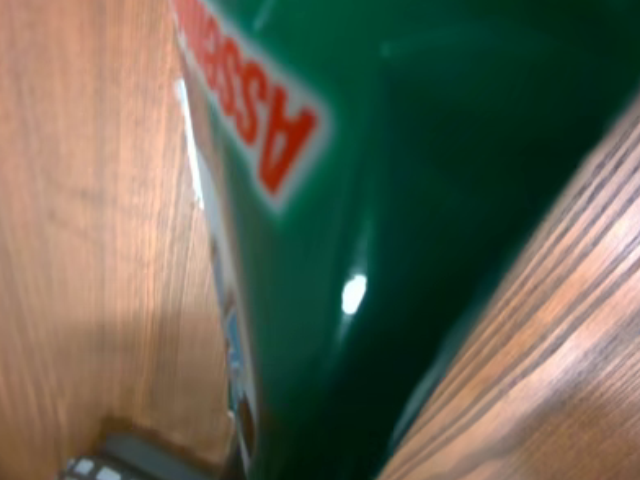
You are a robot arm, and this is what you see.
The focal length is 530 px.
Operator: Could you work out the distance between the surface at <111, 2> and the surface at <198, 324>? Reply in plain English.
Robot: They're about 8.9 inches apart.
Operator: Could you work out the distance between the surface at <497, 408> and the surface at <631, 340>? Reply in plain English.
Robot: They're about 3.7 inches apart.
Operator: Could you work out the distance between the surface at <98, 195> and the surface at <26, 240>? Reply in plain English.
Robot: They're about 4.1 inches apart.
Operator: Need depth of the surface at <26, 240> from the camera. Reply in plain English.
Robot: It's roughly 16.0 inches from the lens.
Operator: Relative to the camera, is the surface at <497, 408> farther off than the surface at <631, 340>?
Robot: Yes.
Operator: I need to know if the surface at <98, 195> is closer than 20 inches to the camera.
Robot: Yes.
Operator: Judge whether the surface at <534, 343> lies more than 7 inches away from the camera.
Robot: Yes.
